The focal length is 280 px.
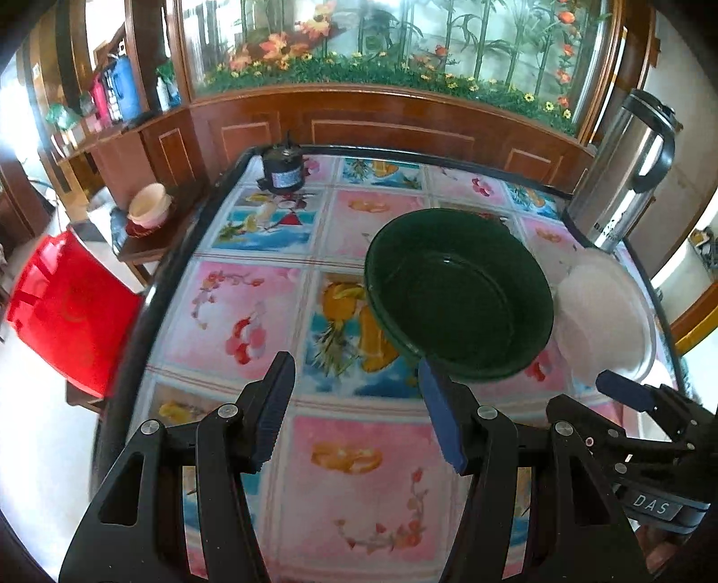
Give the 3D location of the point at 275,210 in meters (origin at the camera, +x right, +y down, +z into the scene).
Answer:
(-0.106, -0.110, 0.345)

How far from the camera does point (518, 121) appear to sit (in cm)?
82.9

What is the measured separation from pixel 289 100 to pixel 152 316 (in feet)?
3.22

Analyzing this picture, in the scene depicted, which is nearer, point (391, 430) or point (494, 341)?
point (391, 430)

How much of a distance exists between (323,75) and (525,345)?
1093 millimetres

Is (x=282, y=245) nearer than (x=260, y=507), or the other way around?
(x=260, y=507)

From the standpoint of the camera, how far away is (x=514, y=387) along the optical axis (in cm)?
22.1

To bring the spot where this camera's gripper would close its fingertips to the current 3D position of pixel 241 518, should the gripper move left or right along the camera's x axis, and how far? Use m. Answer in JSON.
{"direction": "left", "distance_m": 0.024}

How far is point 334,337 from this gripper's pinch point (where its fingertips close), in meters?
0.12

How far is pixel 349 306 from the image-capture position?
26.5 cm

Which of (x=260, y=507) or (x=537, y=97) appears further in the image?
(x=537, y=97)

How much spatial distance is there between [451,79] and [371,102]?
339mm

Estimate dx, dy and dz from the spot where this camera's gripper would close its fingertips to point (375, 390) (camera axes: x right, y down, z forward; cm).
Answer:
(1.7, 4.6, 8.9)

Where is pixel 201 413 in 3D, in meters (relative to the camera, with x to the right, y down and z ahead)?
(-0.133, 0.104, 0.196)

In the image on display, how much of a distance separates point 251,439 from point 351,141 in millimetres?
1155

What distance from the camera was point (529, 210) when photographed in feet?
1.26

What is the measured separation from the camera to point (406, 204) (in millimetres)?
360

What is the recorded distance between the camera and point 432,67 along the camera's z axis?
0.77 meters

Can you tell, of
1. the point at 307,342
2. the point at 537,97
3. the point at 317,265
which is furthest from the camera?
the point at 537,97

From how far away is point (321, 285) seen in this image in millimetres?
277

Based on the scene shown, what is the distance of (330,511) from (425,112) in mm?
1159

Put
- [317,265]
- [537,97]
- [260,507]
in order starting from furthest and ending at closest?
[537,97] → [317,265] → [260,507]

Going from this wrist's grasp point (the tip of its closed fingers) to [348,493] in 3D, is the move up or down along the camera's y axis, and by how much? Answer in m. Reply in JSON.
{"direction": "down", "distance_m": 0.117}

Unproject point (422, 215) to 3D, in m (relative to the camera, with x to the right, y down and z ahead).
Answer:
(0.065, -0.076, 0.255)

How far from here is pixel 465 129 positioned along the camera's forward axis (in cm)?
91.5

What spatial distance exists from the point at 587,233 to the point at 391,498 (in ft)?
1.54

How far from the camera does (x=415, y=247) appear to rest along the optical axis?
278 millimetres
